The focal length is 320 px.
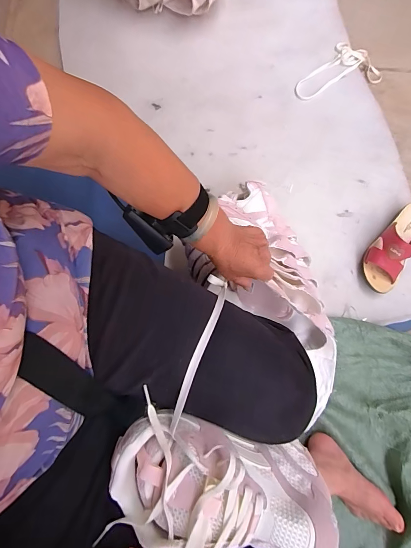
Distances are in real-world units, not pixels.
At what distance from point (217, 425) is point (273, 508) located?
85mm

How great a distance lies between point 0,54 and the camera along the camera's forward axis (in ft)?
0.58

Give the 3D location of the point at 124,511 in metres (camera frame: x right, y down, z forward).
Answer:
(-0.078, 0.230, 0.337)

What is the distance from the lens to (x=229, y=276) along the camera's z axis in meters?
0.44

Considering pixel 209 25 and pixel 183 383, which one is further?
pixel 209 25

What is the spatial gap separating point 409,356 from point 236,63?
86.1cm

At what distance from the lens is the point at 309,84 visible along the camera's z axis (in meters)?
0.80

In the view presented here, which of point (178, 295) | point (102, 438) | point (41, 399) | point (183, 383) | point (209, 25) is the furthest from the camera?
point (209, 25)

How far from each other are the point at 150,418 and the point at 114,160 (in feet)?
0.83

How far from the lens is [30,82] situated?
0.19 metres

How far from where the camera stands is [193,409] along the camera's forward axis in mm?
344

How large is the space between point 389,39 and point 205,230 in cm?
90.5

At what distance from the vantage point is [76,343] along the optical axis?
0.31 metres

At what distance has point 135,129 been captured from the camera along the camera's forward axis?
10.79 inches

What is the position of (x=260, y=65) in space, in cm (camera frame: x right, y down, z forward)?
(15.6, -58.7, 83.6)

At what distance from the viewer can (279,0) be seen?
0.86 meters

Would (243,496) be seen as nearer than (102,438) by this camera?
Yes

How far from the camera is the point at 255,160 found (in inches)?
30.98

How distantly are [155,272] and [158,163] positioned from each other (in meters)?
0.13

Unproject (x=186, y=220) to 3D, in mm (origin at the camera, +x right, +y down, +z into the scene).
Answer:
(-20, -61, 352)

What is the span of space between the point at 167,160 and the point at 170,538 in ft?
1.14

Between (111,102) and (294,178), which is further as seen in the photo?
(294,178)

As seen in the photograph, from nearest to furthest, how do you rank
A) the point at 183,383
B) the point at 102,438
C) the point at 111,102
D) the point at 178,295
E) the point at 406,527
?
the point at 111,102 < the point at 183,383 < the point at 178,295 < the point at 102,438 < the point at 406,527
